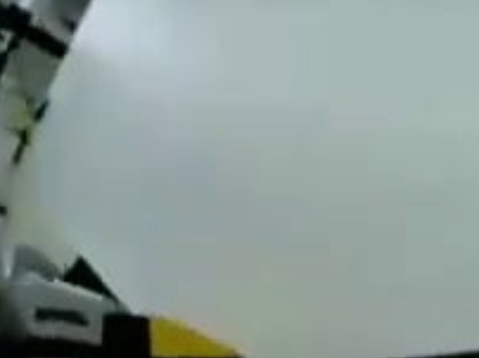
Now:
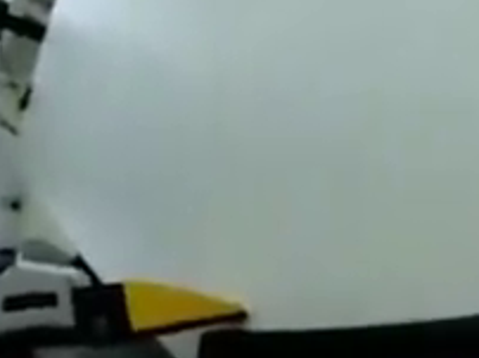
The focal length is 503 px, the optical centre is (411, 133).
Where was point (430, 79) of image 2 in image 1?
[423, 156]
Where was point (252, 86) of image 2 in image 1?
[269, 140]
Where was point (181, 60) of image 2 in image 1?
[203, 105]
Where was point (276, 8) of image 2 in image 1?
[296, 74]
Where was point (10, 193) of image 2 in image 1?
out of view
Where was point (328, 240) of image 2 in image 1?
[324, 280]
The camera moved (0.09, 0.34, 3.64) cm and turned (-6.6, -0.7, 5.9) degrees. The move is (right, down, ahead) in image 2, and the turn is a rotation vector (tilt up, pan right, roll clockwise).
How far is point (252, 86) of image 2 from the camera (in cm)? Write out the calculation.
In image 1: (269, 140)
Lens distortion: too large to triangulate
Depth by eye: about 23.0 cm
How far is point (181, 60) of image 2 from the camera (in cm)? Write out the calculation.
In image 1: (203, 105)
Lens distortion: too large to triangulate
Depth by eye: about 28.4 cm
